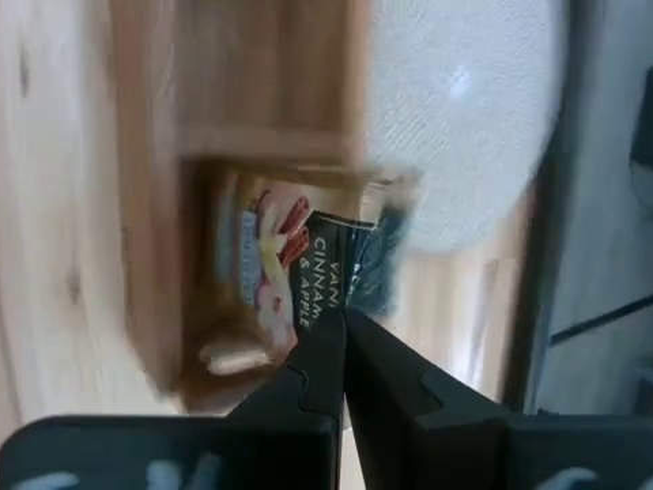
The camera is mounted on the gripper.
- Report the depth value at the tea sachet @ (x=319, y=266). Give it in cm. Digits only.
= 13.6
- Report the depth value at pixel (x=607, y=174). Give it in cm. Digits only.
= 223.7
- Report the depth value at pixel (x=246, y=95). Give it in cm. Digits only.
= 18.0
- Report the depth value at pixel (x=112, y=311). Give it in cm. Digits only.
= 17.2
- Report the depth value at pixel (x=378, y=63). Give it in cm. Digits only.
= 21.6
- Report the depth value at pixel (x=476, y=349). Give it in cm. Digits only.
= 33.2
